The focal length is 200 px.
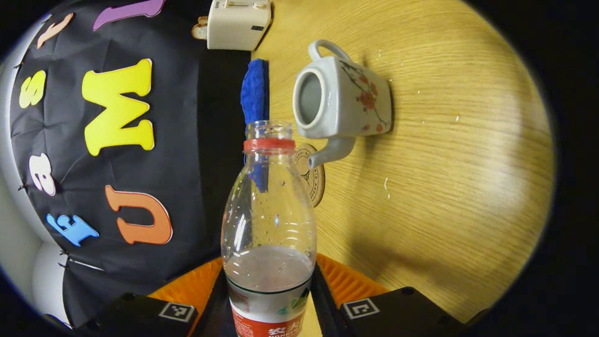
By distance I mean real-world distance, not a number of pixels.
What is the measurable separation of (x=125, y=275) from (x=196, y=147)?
31.62 inches

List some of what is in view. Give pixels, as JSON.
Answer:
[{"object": "lidless teapot", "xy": [339, 98]}, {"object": "water bottle", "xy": [269, 239]}, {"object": "counter", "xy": [431, 154]}]

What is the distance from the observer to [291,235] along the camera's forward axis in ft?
0.315

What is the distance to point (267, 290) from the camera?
8.5cm

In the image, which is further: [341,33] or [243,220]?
[341,33]

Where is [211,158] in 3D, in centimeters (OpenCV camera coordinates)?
(-27.0, -3.6, 55.5)

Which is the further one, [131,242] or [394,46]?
[131,242]

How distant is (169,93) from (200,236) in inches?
22.57

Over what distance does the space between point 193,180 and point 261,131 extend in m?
0.555

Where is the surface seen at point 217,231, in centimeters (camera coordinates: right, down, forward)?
(-29.2, 26.3, 62.6)

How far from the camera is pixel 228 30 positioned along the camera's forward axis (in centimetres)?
32.7

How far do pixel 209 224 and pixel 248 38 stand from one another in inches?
26.88

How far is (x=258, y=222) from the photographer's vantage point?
9.2cm

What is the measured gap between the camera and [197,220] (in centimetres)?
59.0

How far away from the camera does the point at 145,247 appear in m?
0.533

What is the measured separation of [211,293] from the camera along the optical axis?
0.078 metres

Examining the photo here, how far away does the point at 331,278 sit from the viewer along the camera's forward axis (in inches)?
3.96

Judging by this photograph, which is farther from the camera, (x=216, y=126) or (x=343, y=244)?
(x=216, y=126)
